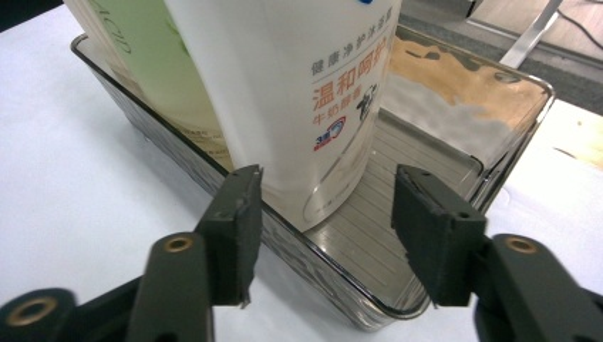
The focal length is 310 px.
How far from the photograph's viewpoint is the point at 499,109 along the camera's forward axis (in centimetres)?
19.3

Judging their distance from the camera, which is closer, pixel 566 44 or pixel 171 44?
pixel 171 44

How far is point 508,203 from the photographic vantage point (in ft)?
0.694

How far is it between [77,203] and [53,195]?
0.023m

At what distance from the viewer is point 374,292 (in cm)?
18.5

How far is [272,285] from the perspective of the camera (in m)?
0.190

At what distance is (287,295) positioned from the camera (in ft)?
0.611

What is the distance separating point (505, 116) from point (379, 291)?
135mm

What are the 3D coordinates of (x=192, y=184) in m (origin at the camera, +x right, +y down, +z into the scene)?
(-0.082, 0.011, 0.233)

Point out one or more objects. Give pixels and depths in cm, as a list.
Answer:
- white blue-capped bottle [299,93]: 10.6 cm

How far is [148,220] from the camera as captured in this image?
8.59 inches

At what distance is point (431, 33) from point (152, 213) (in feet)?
4.759

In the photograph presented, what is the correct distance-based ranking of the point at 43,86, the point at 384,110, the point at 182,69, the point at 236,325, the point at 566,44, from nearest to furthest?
the point at 182,69
the point at 236,325
the point at 384,110
the point at 43,86
the point at 566,44

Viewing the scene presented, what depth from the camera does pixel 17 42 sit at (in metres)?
0.344

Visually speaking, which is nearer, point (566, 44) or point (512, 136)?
point (512, 136)

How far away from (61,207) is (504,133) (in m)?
0.316

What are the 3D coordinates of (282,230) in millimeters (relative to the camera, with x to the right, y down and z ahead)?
(-8, 26, 135)

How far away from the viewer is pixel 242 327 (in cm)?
17.8
